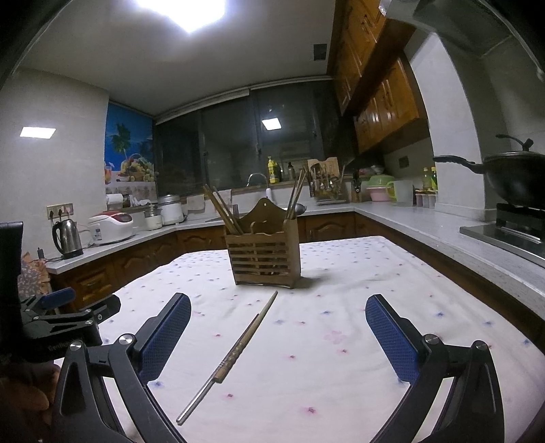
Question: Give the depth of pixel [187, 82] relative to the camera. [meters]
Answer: About 1.63 metres

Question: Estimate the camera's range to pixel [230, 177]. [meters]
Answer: About 2.22 metres

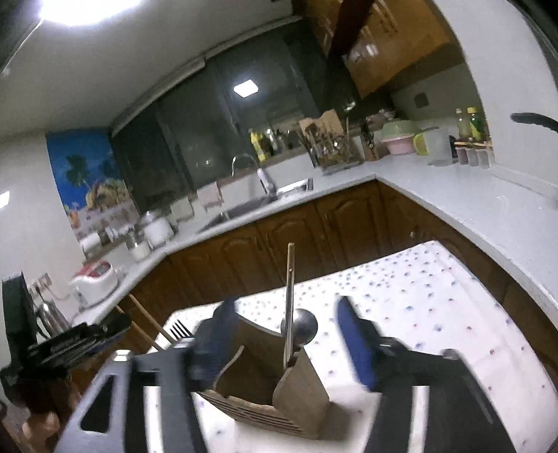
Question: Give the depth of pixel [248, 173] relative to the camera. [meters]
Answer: About 1.71 metres

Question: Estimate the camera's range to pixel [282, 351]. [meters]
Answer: About 0.20 metres

